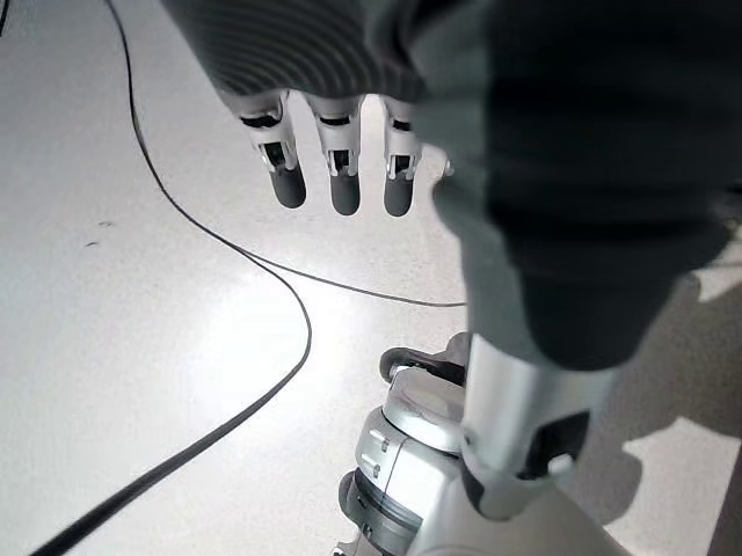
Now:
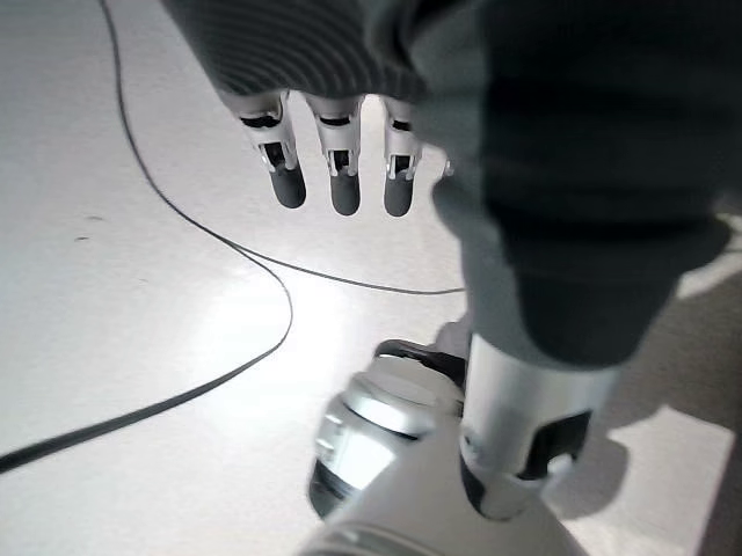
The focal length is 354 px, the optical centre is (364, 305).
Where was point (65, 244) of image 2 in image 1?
[77, 249]
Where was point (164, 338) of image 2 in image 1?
[173, 343]
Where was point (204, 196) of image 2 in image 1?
[214, 203]
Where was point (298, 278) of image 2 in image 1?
[308, 286]
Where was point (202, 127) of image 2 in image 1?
[213, 135]
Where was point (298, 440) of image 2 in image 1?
[304, 447]
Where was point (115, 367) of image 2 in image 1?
[124, 371]
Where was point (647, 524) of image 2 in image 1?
[653, 537]
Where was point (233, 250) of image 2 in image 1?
[243, 257]
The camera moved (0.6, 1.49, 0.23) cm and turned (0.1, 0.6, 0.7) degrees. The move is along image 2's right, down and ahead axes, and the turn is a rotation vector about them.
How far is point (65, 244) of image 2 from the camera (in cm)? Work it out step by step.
In image 1: (77, 249)
Lens distortion: small
Corrected for the turn = (77, 249) rotated by (-0.1, -0.6, -0.7) degrees = (70, 253)
Shift in y = 253 - 244 = 9 px, too small to triangulate
Depth ≈ 66.9 cm
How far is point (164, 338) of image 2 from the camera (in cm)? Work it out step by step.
In image 1: (173, 343)
Lens distortion: small
Corrected for the turn = (173, 343) rotated by (-0.1, -0.6, -0.7) degrees = (169, 346)
Shift in y = 346 - 338 = 8 px, too small to triangulate
Depth ≈ 63.5 cm
